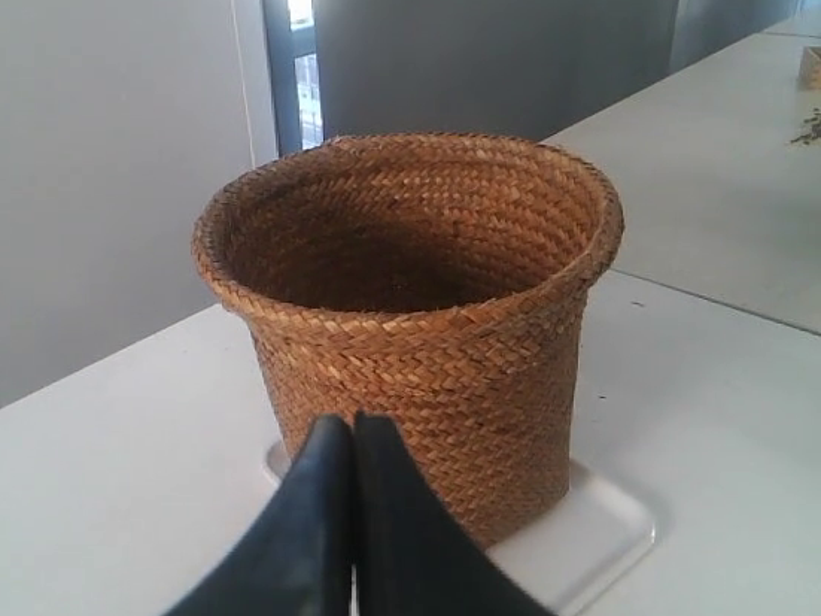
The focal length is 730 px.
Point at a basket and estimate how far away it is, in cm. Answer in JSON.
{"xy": [409, 275], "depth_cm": 58.7}
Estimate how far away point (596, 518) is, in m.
0.523
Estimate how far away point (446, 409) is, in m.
0.379
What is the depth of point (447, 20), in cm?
143.4
